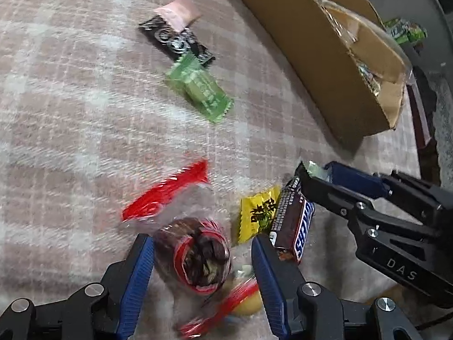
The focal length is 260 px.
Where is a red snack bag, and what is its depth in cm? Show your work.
Location: (176, 211)
Opposite edges: (159, 183), (226, 278)
Size in the image = √((226 − 159)² + (278 − 183)²) = 116 px
Real size ≈ 5.6 cm
Depth = focal length × real size / size in the image = 260 × 5.6 / 116 = 12.6 cm
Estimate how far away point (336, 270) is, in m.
0.214
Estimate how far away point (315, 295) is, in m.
0.069
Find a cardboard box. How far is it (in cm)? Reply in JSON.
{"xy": [286, 7], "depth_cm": 16.8}
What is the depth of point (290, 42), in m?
0.194
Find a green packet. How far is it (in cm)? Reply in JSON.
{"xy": [187, 76], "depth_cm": 15.4}
